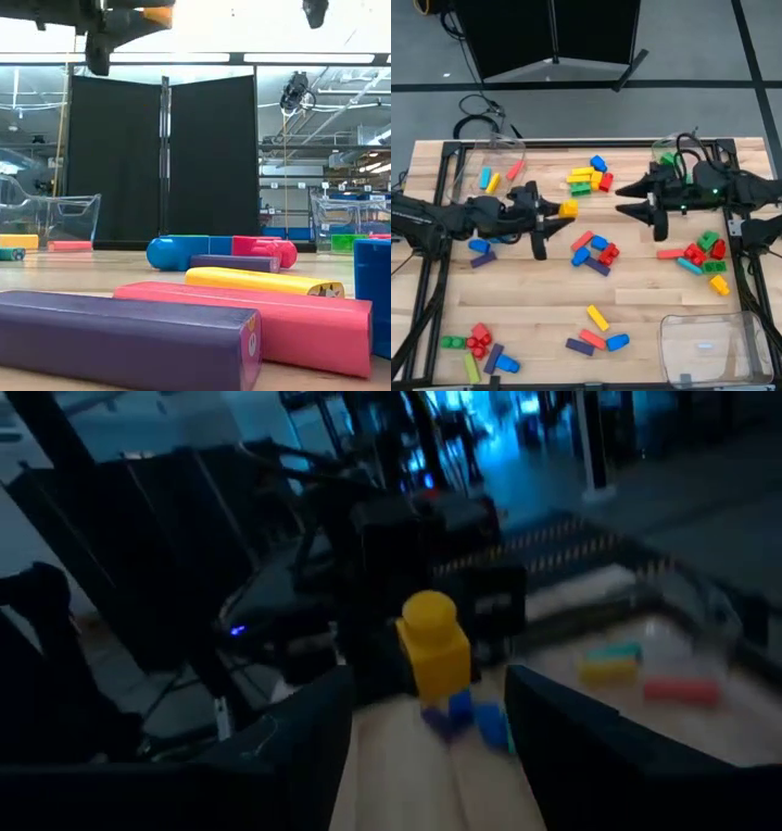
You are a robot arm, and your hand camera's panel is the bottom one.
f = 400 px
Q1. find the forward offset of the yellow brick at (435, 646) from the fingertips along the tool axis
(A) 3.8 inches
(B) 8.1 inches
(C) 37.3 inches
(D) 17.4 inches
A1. (A) 3.8 inches

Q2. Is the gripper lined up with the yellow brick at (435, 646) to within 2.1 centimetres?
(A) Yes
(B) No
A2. (B) No

